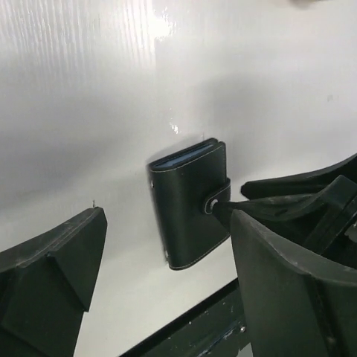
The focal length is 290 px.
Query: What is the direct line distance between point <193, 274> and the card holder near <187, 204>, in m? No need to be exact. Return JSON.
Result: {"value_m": 0.10}
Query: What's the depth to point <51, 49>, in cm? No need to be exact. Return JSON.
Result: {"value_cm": 16}
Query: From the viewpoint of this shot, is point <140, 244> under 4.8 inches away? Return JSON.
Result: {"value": false}
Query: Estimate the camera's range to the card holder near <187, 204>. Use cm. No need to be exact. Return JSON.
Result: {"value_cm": 25}
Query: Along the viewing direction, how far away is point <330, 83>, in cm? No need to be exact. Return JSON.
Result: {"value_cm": 38}
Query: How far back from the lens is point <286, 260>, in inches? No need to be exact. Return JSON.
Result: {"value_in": 3}
